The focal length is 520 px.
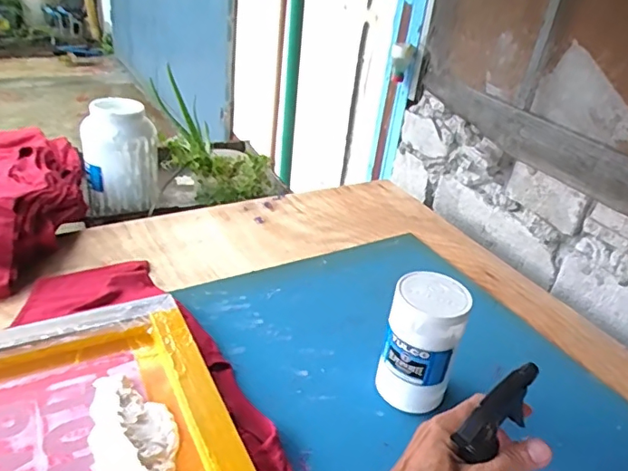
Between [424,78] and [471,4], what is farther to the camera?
[424,78]

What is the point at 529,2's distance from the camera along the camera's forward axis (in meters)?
1.153

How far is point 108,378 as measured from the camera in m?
0.672

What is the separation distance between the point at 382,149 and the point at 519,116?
533mm

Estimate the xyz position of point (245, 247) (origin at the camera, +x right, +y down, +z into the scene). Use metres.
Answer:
(-0.134, 0.024, 1.010)

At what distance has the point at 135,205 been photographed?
1.186m

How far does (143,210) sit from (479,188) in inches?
31.55

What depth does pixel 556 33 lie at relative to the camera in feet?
3.553

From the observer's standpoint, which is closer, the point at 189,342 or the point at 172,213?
the point at 189,342

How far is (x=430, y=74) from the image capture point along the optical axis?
136.3 centimetres

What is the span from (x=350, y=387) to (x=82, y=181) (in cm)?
82.3

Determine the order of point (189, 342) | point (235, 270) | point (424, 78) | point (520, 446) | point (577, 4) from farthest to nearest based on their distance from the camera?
point (424, 78)
point (577, 4)
point (235, 270)
point (189, 342)
point (520, 446)

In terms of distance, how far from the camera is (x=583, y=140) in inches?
39.78

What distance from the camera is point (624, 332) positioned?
979 mm

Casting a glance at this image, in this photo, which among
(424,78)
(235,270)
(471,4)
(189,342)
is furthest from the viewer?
(424,78)

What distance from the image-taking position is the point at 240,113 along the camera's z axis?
289.3 cm

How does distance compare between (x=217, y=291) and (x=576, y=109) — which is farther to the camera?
(x=576, y=109)

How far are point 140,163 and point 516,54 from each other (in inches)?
35.63

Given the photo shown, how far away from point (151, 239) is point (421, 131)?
0.772m

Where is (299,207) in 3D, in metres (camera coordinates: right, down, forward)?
(-0.032, -0.062, 1.168)

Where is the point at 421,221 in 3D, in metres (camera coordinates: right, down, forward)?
(0.248, -0.032, 1.173)

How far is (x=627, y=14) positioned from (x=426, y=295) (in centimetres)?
75.0

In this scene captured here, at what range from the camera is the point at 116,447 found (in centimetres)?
58.3
